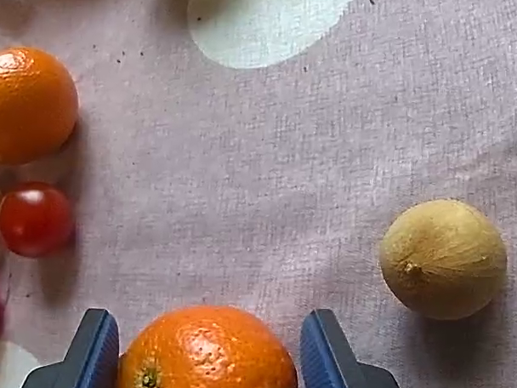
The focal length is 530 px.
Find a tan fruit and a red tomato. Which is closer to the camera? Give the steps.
Tan fruit: pixel (441, 255), depth ≈ 9.5 cm
Red tomato: pixel (35, 224), depth ≈ 17.1 cm
Depths: 9.5 < 17.1
Closer to the camera: tan fruit
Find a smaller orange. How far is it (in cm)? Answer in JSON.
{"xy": [196, 367], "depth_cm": 10.3}
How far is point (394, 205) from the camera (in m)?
0.13
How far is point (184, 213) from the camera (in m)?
0.16
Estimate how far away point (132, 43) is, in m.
0.20
